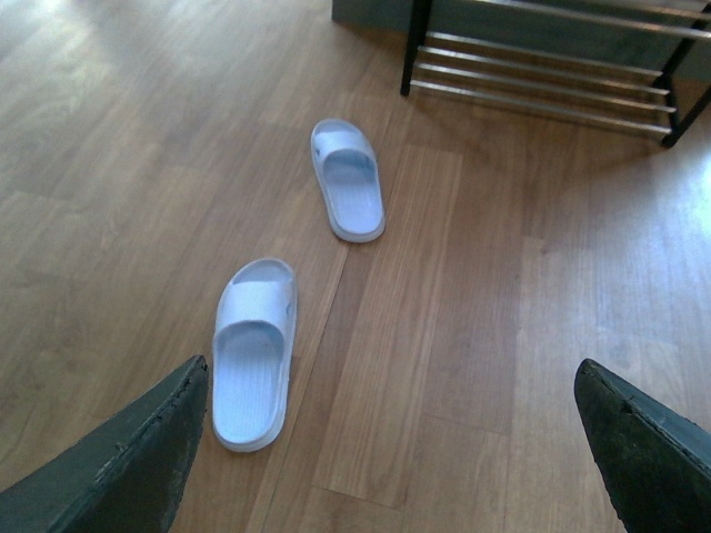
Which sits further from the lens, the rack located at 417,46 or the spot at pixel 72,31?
The spot at pixel 72,31
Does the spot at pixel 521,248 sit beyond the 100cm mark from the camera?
No
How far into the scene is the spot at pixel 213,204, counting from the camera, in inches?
27.5in
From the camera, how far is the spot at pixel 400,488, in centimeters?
49.8cm
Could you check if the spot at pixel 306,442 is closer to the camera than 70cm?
Yes
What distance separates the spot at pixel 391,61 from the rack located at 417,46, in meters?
0.124m
